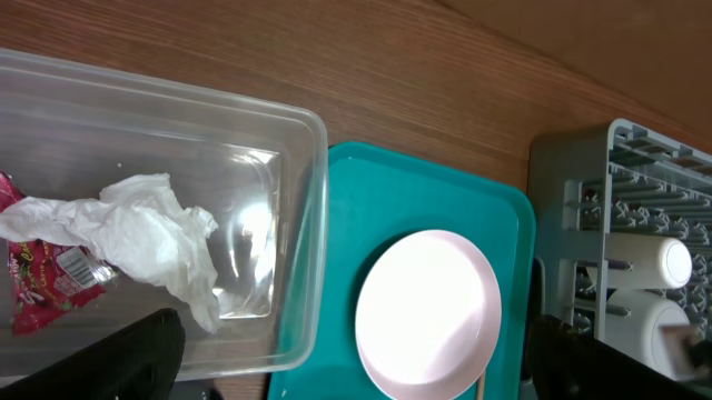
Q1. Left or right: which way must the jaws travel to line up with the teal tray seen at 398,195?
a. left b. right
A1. b

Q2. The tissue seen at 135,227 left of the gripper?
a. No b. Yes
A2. b

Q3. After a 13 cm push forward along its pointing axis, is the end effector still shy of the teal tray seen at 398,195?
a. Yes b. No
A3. a

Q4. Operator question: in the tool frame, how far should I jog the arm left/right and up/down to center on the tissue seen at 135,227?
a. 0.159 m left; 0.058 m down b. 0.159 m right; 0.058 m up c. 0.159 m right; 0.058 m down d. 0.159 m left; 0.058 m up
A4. a

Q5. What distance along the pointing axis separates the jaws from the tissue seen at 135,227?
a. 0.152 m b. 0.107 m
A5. a

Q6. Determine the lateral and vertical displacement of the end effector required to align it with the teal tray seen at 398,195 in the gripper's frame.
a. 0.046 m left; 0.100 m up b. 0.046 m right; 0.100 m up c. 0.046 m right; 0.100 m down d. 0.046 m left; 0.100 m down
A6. c

